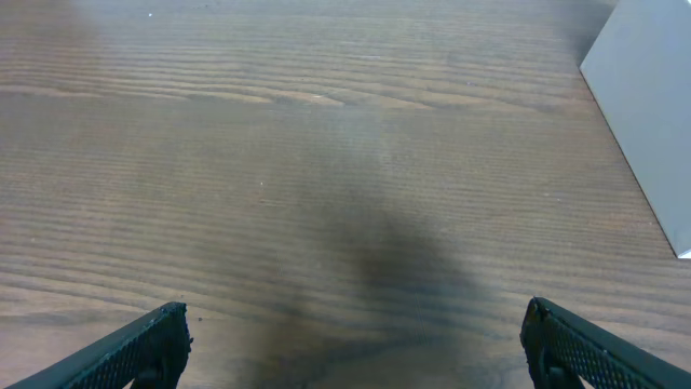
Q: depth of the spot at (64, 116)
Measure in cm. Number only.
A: 30
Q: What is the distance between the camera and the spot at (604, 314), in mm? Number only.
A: 193
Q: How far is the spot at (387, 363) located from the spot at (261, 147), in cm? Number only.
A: 18
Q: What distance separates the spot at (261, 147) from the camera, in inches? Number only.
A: 11
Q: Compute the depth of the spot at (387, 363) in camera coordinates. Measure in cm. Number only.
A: 18
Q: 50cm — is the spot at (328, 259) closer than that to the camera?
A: yes
